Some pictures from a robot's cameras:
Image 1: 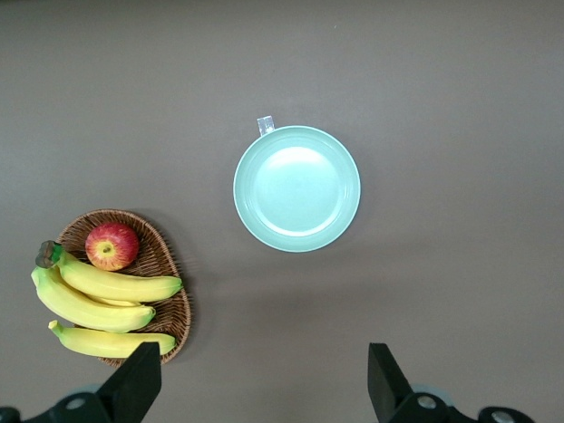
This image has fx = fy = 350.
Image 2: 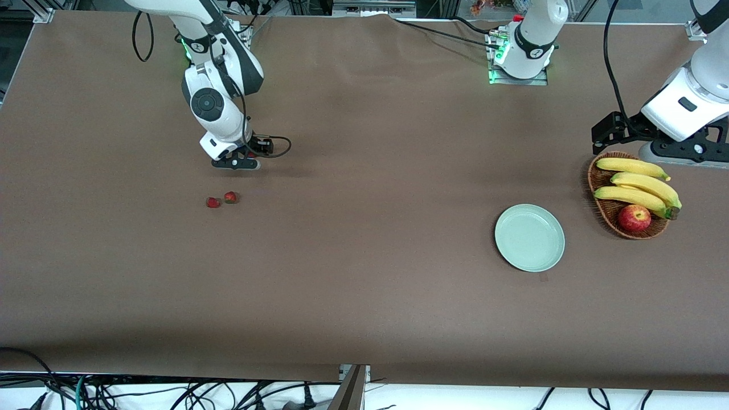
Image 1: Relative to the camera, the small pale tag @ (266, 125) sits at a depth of 566 millimeters.
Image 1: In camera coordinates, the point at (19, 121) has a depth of 593 millimeters.
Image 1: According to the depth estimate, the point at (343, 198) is 559 millimeters from the camera.
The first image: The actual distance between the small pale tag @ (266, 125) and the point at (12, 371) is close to 637 millimeters.
